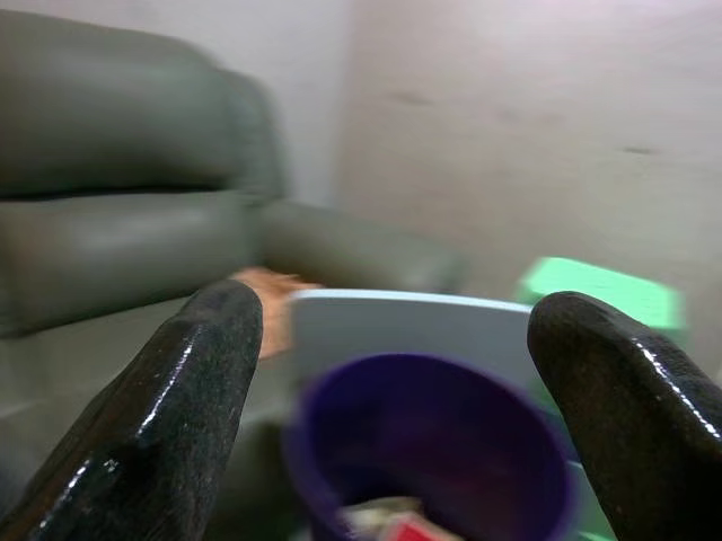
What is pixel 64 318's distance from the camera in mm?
862

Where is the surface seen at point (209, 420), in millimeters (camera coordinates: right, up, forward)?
(-24, -23, 71)

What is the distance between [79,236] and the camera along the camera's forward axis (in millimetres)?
878

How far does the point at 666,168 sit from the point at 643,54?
0.238 m

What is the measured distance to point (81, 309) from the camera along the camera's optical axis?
871 mm

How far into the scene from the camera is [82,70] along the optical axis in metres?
0.877

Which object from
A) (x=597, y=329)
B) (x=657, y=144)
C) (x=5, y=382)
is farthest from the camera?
(x=657, y=144)

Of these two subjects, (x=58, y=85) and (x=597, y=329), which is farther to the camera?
(x=58, y=85)

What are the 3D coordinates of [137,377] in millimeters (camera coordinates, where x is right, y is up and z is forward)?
(-32, -15, 63)

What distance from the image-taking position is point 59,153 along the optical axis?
861 millimetres

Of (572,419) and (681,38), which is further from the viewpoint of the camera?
(681,38)

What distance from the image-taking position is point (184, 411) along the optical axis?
62mm

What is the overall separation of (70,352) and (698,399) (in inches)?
37.07

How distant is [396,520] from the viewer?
608 millimetres

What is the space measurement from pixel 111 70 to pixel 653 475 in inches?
43.05

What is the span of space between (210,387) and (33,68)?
104.2 cm

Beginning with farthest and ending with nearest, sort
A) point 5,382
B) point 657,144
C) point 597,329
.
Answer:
point 657,144 → point 5,382 → point 597,329

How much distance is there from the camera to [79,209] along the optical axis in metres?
0.898

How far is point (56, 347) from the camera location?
0.814 m

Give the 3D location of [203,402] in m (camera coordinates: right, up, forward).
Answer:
(-0.024, -0.020, 0.069)

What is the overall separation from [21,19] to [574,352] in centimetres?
116.0

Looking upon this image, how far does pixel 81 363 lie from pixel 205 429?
0.859 meters
